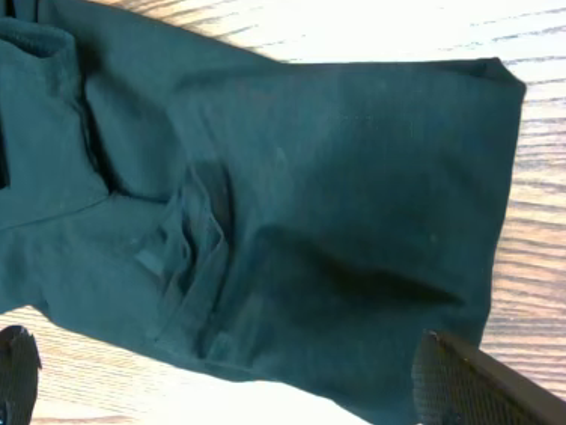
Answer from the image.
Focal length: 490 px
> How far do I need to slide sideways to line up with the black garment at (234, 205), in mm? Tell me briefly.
Maybe 4 mm right.
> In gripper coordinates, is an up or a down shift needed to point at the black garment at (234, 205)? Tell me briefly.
You'd move down.
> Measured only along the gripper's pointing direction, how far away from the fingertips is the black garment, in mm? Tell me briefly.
155 mm forward.
